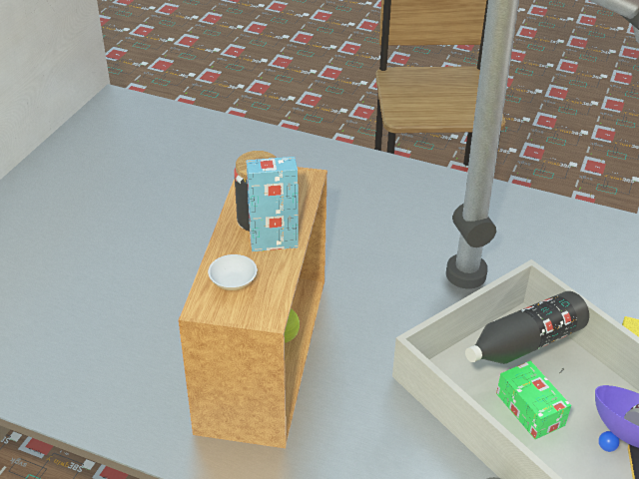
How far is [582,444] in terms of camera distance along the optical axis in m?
1.828

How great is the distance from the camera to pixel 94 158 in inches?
99.90

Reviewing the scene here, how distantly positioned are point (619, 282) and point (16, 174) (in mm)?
1576

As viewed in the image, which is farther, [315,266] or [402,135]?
[402,135]

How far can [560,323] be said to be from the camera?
6.243 ft

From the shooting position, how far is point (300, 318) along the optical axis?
2.072 meters

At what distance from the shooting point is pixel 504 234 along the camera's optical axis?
7.596 feet

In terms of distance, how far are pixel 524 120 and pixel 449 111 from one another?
911 millimetres

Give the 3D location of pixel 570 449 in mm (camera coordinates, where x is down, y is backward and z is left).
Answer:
(414, -1818, -494)

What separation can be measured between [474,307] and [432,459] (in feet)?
1.179

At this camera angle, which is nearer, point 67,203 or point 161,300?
point 161,300

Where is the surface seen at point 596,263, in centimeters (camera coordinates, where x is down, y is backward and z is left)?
(5.9, -223.5, -67.1)

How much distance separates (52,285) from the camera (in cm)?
215.5

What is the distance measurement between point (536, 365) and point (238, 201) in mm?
742

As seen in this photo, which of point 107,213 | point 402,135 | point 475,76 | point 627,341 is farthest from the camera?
point 402,135

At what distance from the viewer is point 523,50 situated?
15.179 feet

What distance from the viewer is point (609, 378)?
1.957m
